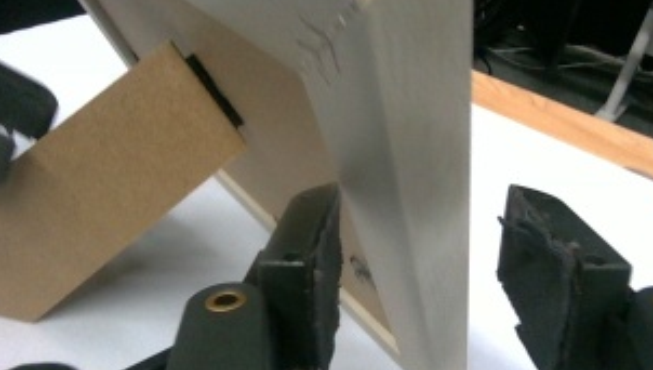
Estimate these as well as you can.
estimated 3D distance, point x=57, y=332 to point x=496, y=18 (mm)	1931
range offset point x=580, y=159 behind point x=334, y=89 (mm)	266
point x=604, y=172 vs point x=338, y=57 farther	point x=604, y=172
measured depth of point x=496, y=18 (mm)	1830
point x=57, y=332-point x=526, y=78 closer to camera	point x=57, y=332
